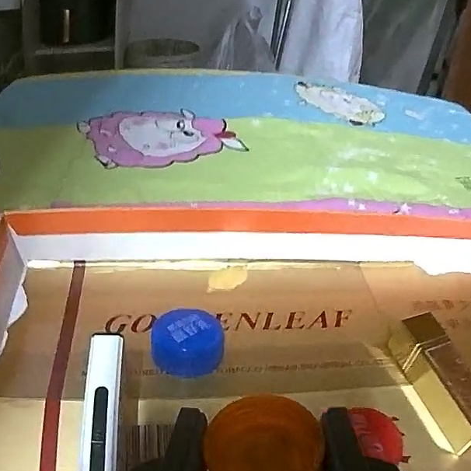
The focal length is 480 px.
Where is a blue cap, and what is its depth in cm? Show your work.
Position in the image: (186, 341)
Edge pixels: (150, 343), (225, 343)
Size in pixels = 225 − 150 = 75 px
Physical size ≈ 3.0 cm
Distance from the camera = focal length × physical size ÷ size in pixels = 480 × 3.0 ÷ 75 = 19.2 cm
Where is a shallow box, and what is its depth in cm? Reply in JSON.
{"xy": [271, 225], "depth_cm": 23.4}
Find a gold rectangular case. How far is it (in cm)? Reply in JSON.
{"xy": [445, 392], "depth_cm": 17.7}
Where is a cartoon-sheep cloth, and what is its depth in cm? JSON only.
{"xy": [239, 143], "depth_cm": 35.0}
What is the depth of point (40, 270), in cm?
22.2
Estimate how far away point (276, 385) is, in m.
0.190
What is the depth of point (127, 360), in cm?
18.8
